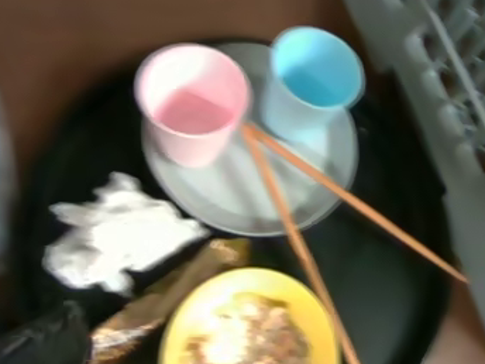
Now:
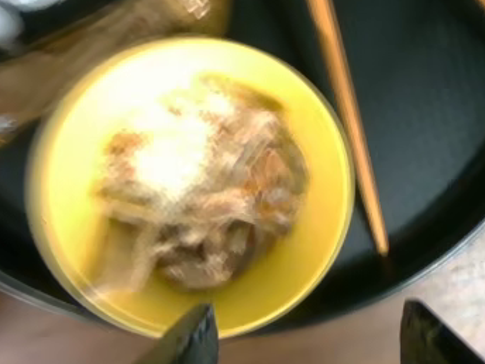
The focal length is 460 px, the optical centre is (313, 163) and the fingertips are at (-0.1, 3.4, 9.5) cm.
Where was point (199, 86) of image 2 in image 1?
[236, 300]
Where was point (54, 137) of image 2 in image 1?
[167, 337]
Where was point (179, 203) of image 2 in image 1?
out of view
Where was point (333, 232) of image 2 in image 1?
out of view
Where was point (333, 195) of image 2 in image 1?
[326, 355]
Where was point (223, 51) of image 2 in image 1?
[254, 275]
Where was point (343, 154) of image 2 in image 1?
[329, 327]
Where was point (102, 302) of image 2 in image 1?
out of view
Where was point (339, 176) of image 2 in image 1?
[329, 341]
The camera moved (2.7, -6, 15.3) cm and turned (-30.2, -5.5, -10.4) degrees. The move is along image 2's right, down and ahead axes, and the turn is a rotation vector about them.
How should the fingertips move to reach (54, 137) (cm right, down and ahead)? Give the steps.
Same point in image 1: (167, 337)
Lens distortion: small
Without the rotation = (167, 337) rotated by (30.2, 5.5, 10.4) degrees = (214, 63)
Disparity in x = 214 - 54 = 160 px
Pixels from centre = 214 - 313 = -99 px
Depth = (focal length * move right - pixels from centre * move ahead) / disparity = (460 * 2.7 - (-99) * 15.3) / 160 = (1242 - (-1514.7)) / 160 = 2756.7 / 160 = 17.2 cm
Right of the camera = (x - centre x) * depth / focal length = (54 - 313) * 17.2 / 460 = -9.7 cm
Down from the camera = (y - centre y) * depth / focal length = (137 - 163) * 17.2 / 460 = -1.0 cm
From the fingertips = (right, down, depth) - fingertips = (-9.7, -1.0, 17.2) - (-0.1, 3.4, 9.5) = (-9.6, -4.4, 7.7) cm
Between the fingers? no
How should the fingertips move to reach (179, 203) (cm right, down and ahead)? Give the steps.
Same point in image 1: out of view, so can't triangulate
Depth ≈ 19.8 cm
Right of the camera = (x - centre x) * depth / focal length = (179 - 313) * 19.8 / 460 = -5.8 cm
Down from the camera = (y - centre y) * depth / focal length = (203 - 163) * 19.8 / 460 = 1.7 cm
From the fingertips = (right, down, depth) - fingertips = (-5.8, 1.7, 19.8) - (-0.1, 3.4, 9.5) = (-5.7, -1.7, 10.3) cm
Between the fingers? no
